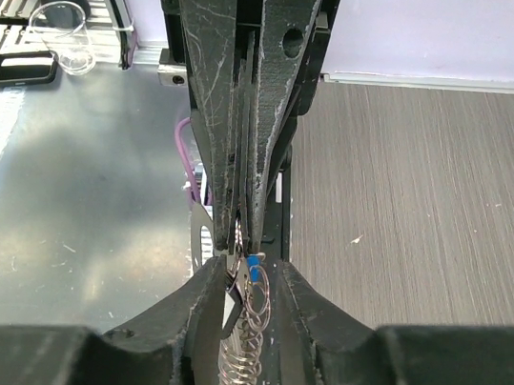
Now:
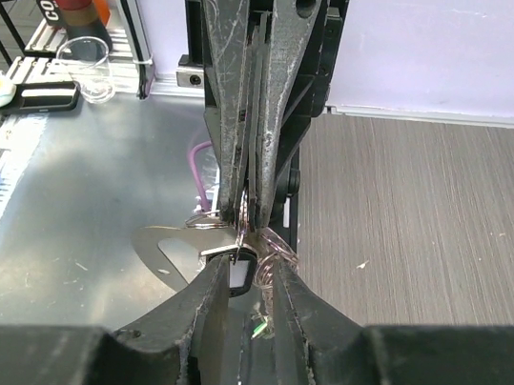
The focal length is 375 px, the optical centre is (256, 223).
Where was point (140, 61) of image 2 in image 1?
[120, 28]
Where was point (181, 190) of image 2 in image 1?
[169, 165]
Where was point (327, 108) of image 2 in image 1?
[320, 76]
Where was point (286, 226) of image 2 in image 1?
[279, 201]
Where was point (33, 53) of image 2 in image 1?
[5, 20]
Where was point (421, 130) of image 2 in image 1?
[418, 97]
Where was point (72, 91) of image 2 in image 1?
[50, 62]
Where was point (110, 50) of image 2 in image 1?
[87, 16]
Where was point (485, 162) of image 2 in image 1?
[483, 130]
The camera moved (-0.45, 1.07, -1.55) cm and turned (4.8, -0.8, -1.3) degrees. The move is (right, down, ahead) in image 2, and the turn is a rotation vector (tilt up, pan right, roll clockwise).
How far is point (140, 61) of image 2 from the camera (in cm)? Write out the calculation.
Match in image 1: (120, 28)
Lens distortion: small
Corrected for the turn = (120, 28) rotated by (-4.8, 0.8, 1.3) degrees = (135, 64)
Parallax in x = 135 - 140 = -5 px, too small to triangulate
Depth by eye ≈ 70.6 cm
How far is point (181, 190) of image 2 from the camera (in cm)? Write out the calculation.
Match in image 1: (169, 165)
Lens distortion: small
Corrected for the turn = (169, 165) rotated by (-4.8, 0.8, 1.3) degrees = (176, 195)
Parallax in x = 176 - 181 = -5 px, too small to triangulate
Depth by eye ≈ 62.5 cm
